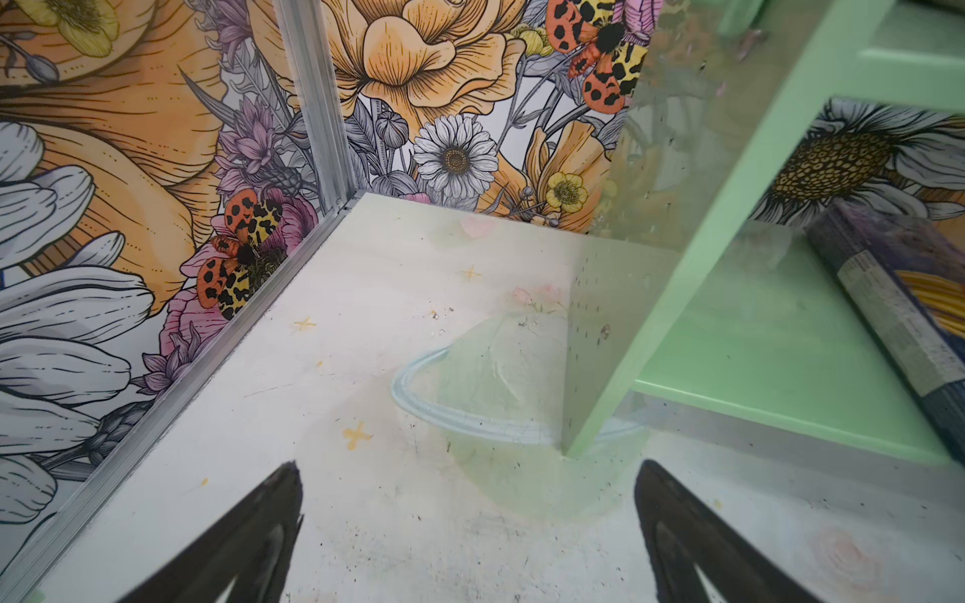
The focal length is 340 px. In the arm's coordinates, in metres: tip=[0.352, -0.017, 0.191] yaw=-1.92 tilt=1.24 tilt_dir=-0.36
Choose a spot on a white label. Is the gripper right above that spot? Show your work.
White label: at (869, 296)
Where the gripper would land: (461, 573)
Error right in the image ≈ 0.265 m
Error up in the image ≈ 0.124 m
Image right, in the arm's axes = (cos(yaw), sin(yaw)) = (cos(-1.92), sin(-1.92)) = (-0.342, -0.940)
Image up, in the arm's axes = (-sin(yaw), cos(yaw)) = (0.940, -0.342)
Move = error right * image right + error up * image up = 0.265 * (-0.342, -0.940) + 0.124 * (0.940, -0.342) = (0.026, -0.292) m
Goal = tip + move = (0.352, -0.017) + (0.026, -0.292) = (0.378, -0.309) m
Length of the move = sqrt(0.026^2 + (-0.292)^2) = 0.293 m
Lined up (within 0.02 m)? 0.293 >= 0.02, so no
